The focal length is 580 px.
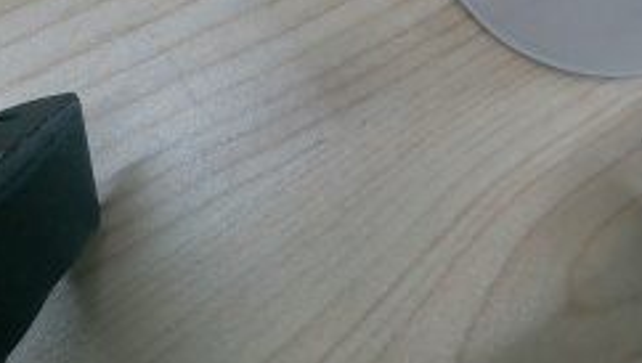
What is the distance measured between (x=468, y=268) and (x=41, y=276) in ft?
0.20

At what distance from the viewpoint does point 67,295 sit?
0.308 feet

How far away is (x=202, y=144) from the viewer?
0.10 metres

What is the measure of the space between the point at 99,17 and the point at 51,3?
10 millimetres

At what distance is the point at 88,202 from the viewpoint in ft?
0.29

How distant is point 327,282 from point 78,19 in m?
0.07

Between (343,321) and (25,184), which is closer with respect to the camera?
(25,184)

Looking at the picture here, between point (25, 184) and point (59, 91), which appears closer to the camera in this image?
point (25, 184)

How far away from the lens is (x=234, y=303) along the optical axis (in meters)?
0.09

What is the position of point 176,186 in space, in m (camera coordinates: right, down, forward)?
(-0.025, 0.001, 0.099)

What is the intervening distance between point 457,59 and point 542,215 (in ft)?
0.10

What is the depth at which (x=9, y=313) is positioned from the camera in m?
0.07

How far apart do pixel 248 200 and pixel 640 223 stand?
66mm

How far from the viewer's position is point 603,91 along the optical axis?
0.10 meters

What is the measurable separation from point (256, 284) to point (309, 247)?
0.01 metres

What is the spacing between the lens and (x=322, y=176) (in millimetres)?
99

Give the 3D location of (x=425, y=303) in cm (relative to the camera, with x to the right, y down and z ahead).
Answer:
(1.7, 1.9, 9.2)

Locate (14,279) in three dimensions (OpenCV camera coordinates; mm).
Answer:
(-36, 11, 70)

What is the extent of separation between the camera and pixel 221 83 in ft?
0.34

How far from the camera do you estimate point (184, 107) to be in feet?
0.34
